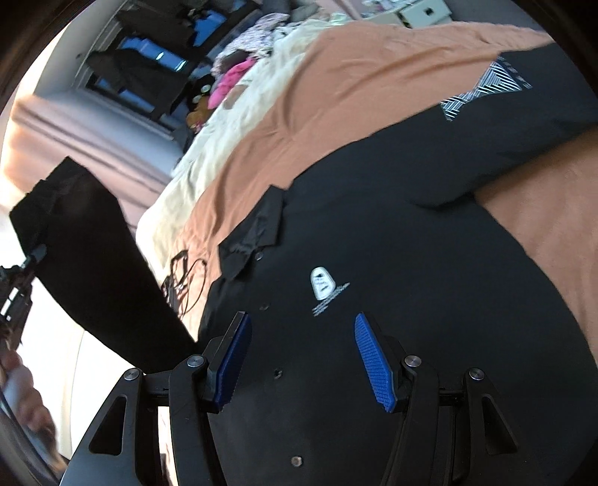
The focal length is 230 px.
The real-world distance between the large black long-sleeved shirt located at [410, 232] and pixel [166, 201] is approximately 101 centimetres.
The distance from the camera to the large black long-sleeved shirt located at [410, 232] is 16 centimetres.
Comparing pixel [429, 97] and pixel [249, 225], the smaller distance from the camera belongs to pixel [429, 97].
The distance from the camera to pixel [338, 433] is 15 centimetres.
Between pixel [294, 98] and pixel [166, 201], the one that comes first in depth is pixel [294, 98].
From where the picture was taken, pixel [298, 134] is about 47 centimetres away.
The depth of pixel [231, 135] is 70 centimetres.
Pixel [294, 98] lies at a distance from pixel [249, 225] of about 34 centimetres.
